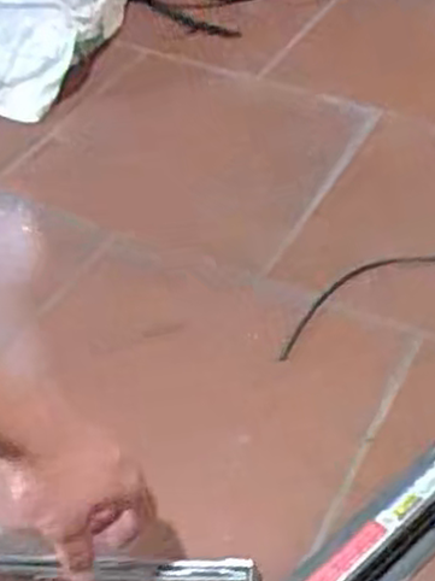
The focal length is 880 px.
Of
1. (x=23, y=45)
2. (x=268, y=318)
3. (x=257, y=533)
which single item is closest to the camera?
(x=257, y=533)

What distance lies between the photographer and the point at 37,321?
1045mm

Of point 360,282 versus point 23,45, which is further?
point 23,45

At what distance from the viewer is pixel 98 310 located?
103.9cm

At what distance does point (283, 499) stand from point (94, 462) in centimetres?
28.2

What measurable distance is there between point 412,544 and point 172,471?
249mm

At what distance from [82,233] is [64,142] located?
313 mm

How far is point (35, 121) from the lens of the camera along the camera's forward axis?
4.328 feet

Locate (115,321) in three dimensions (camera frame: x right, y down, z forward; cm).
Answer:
(-11.7, 3.6, 104.0)

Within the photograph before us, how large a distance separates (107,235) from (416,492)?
0.480 metres

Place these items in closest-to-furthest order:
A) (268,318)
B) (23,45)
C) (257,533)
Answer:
(257,533)
(268,318)
(23,45)

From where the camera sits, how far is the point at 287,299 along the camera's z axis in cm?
103.5

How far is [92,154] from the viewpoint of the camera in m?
1.310

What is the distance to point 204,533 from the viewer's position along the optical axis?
0.843 metres

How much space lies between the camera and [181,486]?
0.864 metres

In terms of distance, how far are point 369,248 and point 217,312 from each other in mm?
201

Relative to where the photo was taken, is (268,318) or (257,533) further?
(268,318)

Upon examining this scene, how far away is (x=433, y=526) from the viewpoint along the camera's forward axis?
76.9 cm

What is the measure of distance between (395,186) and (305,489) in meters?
0.434

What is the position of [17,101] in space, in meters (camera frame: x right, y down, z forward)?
(-0.285, -0.272, 1.314)

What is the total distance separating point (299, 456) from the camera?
86.3 cm

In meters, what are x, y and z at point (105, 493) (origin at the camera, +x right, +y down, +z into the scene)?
(-0.077, 0.142, 0.626)
